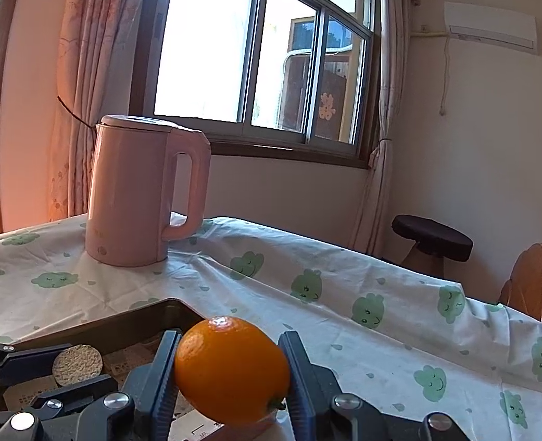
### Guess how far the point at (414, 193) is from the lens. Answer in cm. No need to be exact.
Maybe 239 cm.

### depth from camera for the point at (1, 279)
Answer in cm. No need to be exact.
I'd estimate 31 cm.

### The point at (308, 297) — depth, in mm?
The camera is 428 mm from the point at (308, 297).

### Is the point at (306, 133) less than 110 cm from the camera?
no

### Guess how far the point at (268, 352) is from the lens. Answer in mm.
Its depth is about 92 mm.

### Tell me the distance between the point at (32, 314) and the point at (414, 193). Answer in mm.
About 2575 mm apart.

